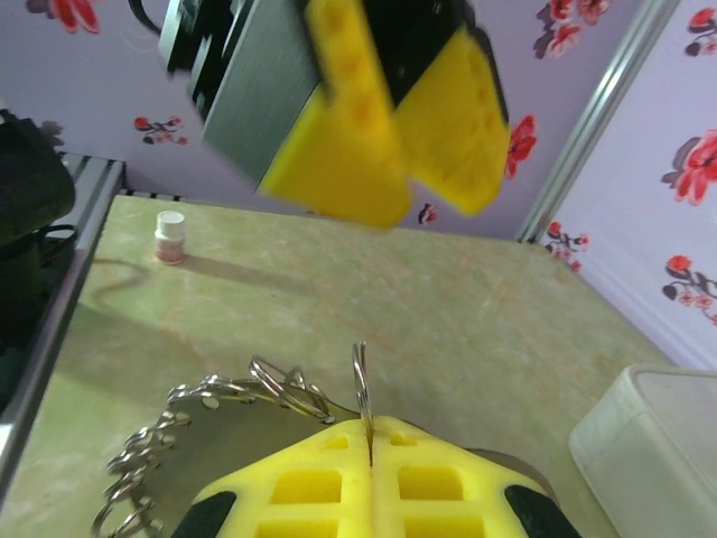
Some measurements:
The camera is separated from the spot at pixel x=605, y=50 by 27.7 in.
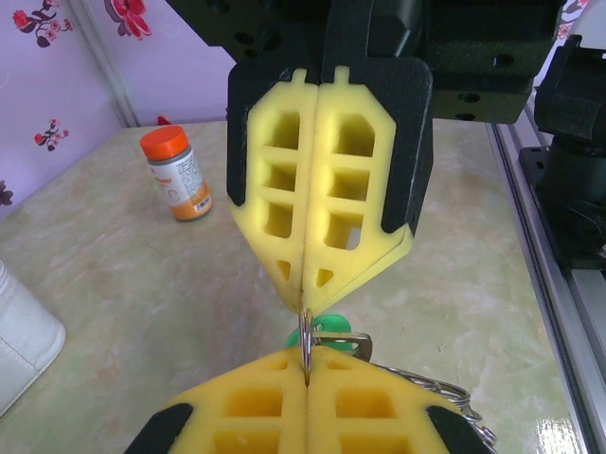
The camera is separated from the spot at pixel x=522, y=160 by 17.5 in.
